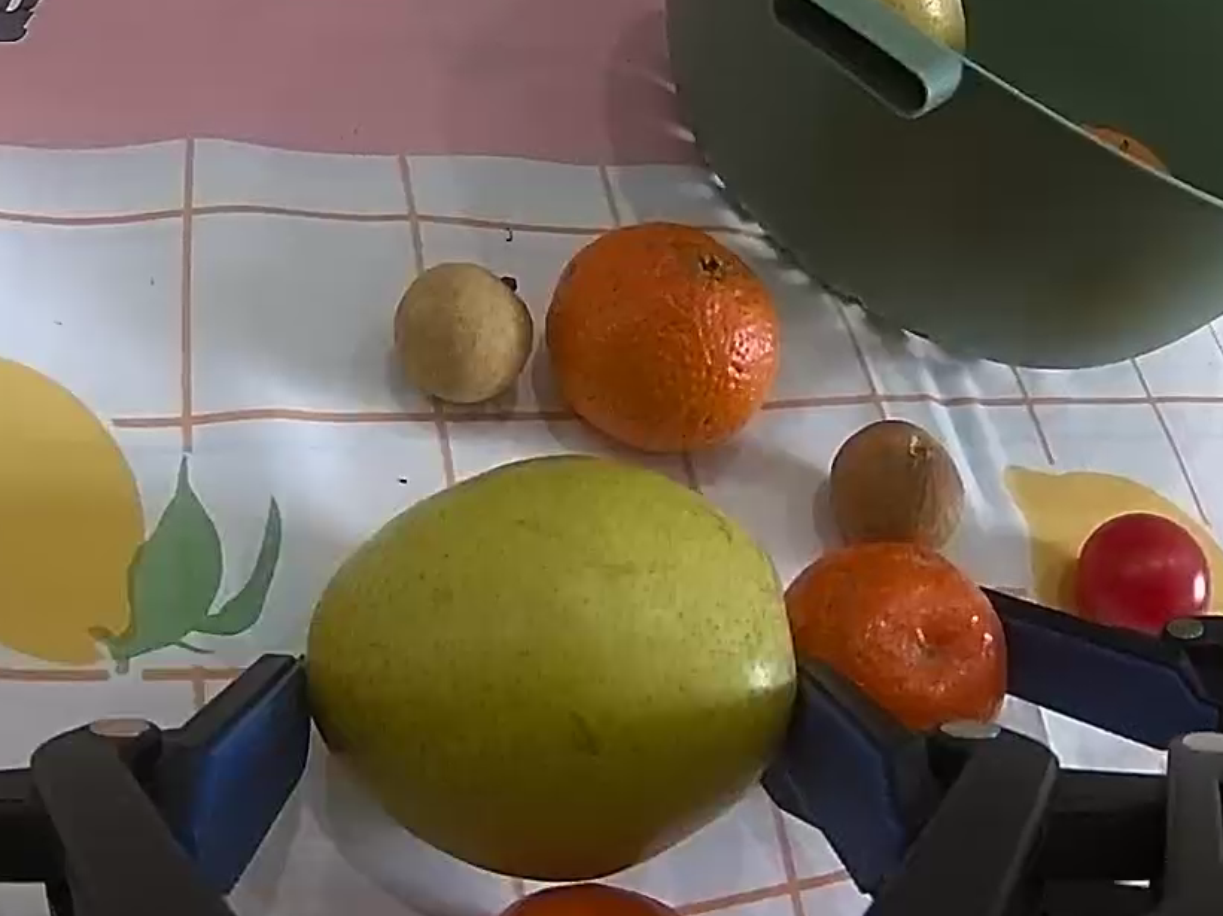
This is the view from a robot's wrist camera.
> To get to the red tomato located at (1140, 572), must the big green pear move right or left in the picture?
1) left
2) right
2
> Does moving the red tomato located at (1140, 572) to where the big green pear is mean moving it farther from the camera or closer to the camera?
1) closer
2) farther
1
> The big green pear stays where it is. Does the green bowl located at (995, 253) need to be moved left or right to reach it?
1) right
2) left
2
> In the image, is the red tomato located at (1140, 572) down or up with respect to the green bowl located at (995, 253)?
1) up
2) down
2
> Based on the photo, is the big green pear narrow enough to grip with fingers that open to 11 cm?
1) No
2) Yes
2
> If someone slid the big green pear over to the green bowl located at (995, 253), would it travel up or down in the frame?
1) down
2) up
2
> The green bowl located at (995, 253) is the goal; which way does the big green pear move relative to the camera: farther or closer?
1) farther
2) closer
1
